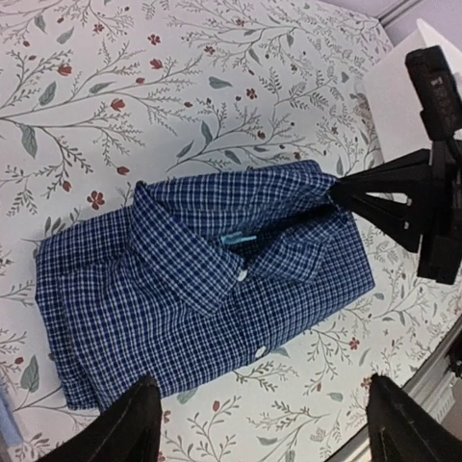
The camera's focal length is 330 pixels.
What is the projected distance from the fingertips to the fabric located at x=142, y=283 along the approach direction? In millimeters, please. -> Looks like 114 mm.
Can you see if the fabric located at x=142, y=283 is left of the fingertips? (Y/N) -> Y
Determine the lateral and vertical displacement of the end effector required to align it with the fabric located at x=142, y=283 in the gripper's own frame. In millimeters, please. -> Move 84 mm to the left and 41 mm down.
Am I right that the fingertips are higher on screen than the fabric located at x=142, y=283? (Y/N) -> N.
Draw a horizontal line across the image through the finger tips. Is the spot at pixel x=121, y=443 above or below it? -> The spot at pixel x=121, y=443 appears below the finger tips in the image.
